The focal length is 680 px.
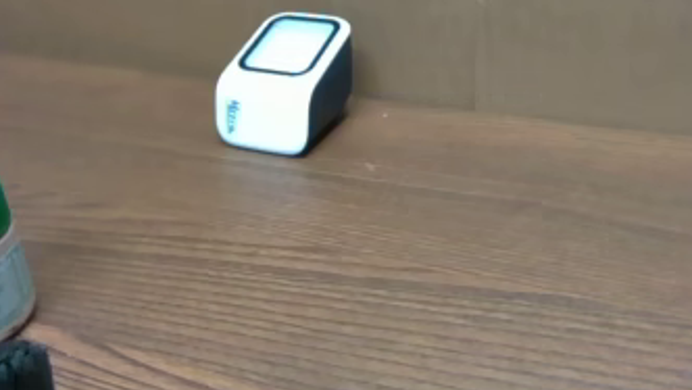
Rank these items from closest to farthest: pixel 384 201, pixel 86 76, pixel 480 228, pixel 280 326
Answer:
pixel 280 326, pixel 480 228, pixel 384 201, pixel 86 76

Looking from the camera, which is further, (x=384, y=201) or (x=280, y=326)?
(x=384, y=201)

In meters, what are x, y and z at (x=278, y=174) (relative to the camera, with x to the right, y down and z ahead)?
(-0.053, -0.018, 0.553)

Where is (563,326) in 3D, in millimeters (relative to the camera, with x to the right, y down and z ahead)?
(123, 73, 379)

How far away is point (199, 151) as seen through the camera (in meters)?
0.595

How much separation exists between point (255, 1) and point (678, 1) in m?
0.408

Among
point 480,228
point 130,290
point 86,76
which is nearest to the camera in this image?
point 130,290

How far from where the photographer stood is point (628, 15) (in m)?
0.547

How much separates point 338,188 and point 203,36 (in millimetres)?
320

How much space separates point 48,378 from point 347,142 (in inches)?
19.89

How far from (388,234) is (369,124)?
18.3 cm

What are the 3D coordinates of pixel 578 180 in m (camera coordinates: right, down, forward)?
(0.182, -0.011, 0.517)

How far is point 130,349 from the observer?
38.7cm

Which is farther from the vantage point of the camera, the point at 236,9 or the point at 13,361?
the point at 236,9

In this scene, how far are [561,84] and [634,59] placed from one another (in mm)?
68

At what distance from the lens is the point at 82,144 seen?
24.40 inches

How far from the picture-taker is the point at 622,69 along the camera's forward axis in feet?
1.874

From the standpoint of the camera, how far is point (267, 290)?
42.2cm

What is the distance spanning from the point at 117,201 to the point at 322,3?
0.280 meters

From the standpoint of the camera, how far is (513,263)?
43.2 cm

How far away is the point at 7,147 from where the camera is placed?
623 mm

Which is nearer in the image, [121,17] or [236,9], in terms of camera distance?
[236,9]

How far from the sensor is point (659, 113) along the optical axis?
0.576 meters
